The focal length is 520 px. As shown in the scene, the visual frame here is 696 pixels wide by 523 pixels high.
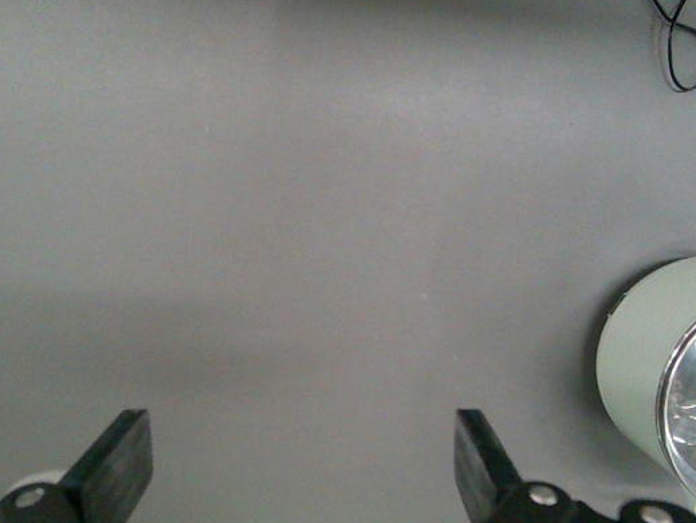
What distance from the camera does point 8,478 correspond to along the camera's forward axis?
2.030ft

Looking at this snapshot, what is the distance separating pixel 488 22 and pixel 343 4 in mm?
158

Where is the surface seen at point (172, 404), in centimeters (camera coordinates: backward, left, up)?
(-61.4, 21.0, -17.0)

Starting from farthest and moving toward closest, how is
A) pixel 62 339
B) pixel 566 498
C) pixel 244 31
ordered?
pixel 62 339, pixel 244 31, pixel 566 498

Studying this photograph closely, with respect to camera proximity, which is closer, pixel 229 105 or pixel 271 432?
pixel 229 105

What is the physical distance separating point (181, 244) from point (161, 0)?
0.864ft

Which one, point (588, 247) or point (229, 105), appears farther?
point (588, 247)

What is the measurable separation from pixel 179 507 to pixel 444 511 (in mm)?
330

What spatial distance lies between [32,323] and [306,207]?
1.136ft

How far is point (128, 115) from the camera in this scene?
0.552 meters

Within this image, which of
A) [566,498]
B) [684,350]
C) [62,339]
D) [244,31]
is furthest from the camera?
[62,339]

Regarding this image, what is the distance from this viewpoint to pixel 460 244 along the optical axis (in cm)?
60.0

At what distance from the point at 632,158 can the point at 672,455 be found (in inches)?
12.34

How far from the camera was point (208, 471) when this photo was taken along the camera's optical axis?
63.3cm

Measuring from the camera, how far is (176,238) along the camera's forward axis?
0.579 metres

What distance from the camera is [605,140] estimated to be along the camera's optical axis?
58.7 centimetres

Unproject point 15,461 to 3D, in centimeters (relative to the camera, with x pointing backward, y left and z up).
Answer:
(-61.7, 40.4, -24.4)

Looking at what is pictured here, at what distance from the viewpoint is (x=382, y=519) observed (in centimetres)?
65.8

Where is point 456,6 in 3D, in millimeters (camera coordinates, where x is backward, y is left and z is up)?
(-552, -117, 275)

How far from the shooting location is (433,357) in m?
0.622

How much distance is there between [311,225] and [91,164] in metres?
0.254

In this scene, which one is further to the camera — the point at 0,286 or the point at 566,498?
the point at 0,286

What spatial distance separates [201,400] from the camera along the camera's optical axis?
616 mm
